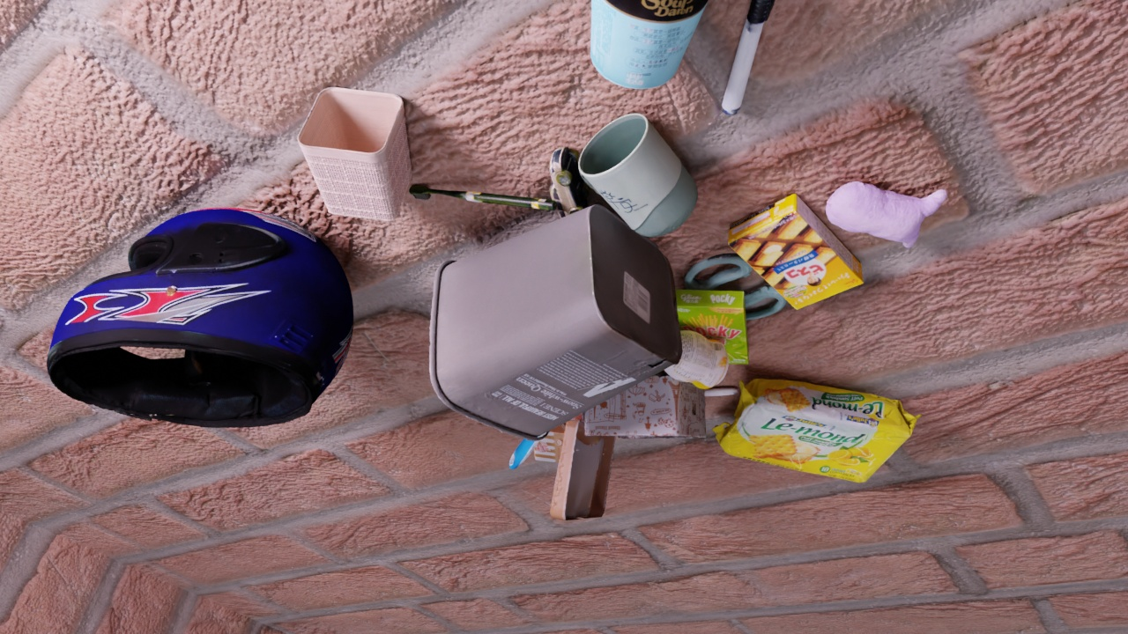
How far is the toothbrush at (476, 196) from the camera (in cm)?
89.8
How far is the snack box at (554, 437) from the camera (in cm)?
123.5
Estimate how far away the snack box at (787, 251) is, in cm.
90.2
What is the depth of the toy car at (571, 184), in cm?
86.7
